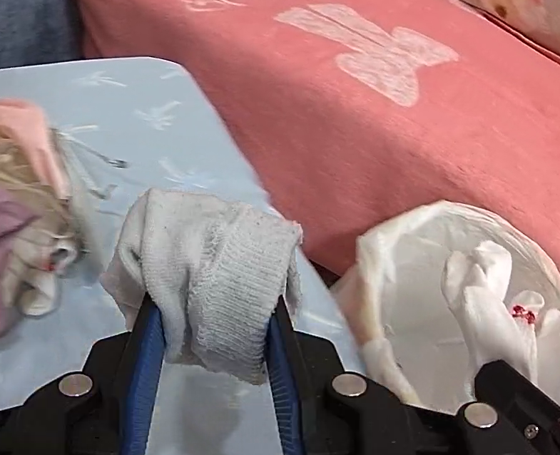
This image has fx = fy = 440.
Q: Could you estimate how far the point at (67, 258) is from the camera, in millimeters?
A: 263mm.
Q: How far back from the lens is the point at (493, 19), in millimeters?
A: 873mm.
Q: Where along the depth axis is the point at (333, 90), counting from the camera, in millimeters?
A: 456mm.
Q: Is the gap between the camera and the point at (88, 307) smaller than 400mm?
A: Yes.
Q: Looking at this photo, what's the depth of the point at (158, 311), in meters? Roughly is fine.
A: 0.11m.
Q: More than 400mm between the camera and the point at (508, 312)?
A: No.
